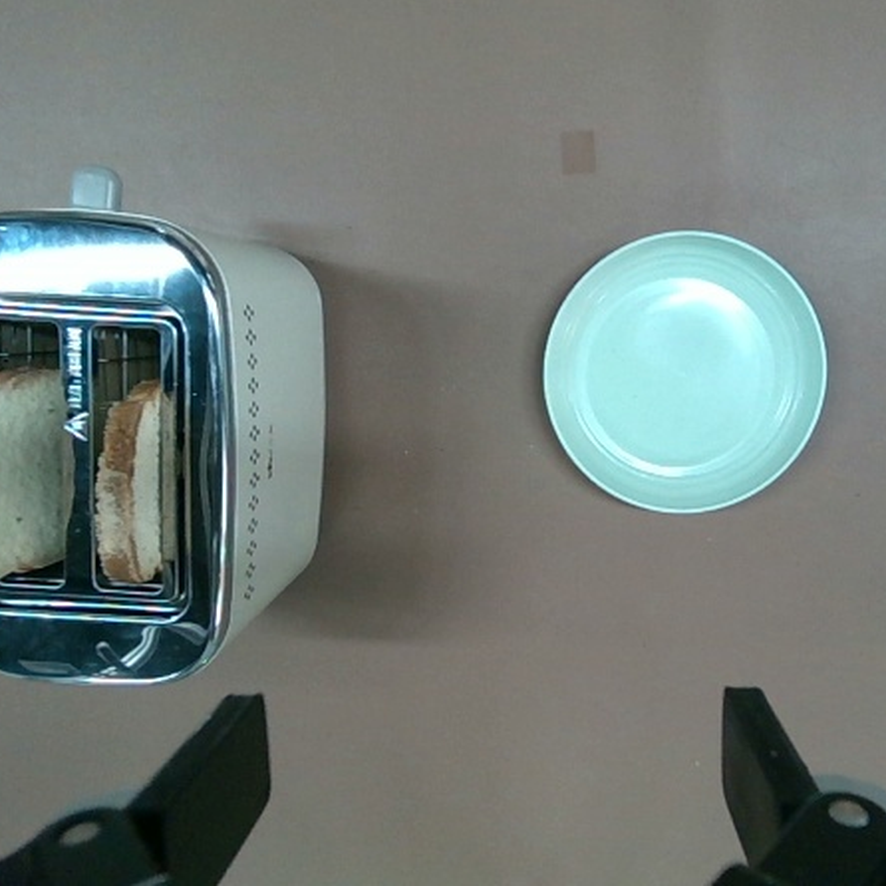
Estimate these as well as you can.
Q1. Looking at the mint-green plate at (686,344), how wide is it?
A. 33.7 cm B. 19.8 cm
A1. B

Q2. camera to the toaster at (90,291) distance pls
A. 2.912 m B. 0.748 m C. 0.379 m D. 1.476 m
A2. C

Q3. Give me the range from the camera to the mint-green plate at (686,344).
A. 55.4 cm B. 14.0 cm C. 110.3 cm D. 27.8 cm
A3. A

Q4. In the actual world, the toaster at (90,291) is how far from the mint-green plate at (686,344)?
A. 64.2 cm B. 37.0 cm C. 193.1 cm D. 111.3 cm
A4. B

